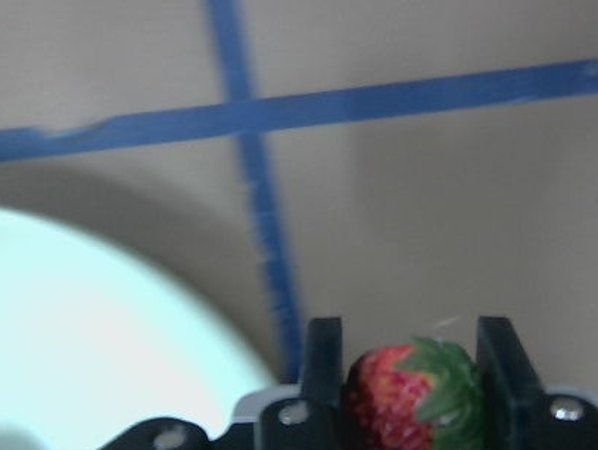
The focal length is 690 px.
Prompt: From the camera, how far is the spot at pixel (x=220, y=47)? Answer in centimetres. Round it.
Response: 20 cm

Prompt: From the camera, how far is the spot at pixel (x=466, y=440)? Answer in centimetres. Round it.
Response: 13 cm

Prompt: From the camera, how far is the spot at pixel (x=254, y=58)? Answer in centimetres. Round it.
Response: 20 cm

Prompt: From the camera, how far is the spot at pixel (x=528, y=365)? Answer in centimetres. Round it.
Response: 13 cm

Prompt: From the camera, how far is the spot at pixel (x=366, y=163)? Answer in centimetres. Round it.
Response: 20 cm

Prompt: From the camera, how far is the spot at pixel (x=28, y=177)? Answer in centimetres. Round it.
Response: 22 cm

